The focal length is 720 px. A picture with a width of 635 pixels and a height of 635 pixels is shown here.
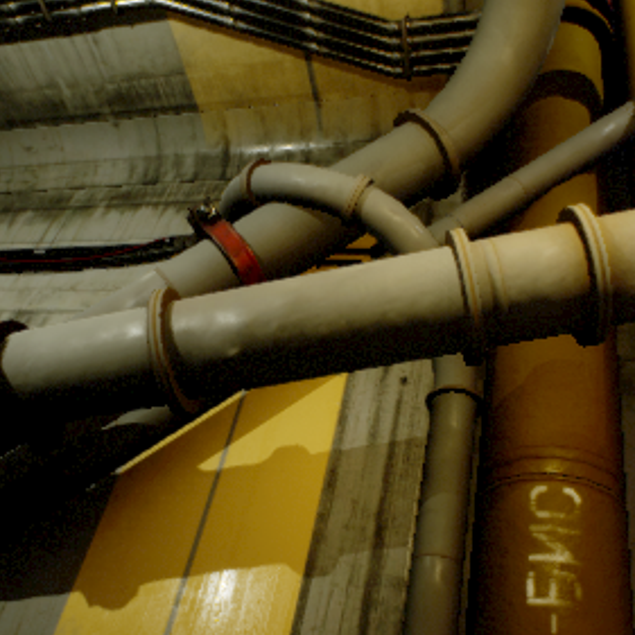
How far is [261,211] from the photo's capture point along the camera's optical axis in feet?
15.5

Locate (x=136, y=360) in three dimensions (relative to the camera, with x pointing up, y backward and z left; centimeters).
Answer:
(-22, -338, 86)

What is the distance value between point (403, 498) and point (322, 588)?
26.3 inches

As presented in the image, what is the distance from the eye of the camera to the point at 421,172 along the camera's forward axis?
16.2ft

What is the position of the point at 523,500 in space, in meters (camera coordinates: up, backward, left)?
(-0.91, -3.49, -1.00)

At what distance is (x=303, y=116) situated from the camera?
6.27m

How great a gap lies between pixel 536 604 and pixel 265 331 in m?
1.72

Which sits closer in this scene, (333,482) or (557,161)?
(333,482)

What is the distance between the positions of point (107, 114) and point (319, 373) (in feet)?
13.9

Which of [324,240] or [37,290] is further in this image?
[37,290]

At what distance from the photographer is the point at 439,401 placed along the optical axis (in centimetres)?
400

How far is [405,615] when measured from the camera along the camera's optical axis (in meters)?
3.23

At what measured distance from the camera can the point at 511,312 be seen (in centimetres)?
326

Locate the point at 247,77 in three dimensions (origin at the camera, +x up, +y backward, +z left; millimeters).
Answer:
(1903, -6143, 587)

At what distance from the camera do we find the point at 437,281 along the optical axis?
3282 millimetres

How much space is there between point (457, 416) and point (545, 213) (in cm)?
172

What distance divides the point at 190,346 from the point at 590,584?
2100mm

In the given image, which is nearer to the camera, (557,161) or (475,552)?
(475,552)

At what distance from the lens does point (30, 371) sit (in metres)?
3.43

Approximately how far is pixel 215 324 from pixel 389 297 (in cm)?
81

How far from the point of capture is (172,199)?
250 inches

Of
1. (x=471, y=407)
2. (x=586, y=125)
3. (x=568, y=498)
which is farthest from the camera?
(x=586, y=125)

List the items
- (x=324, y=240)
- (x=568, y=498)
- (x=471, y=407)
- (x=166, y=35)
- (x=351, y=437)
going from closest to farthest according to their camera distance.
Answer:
1. (x=568, y=498)
2. (x=471, y=407)
3. (x=351, y=437)
4. (x=324, y=240)
5. (x=166, y=35)
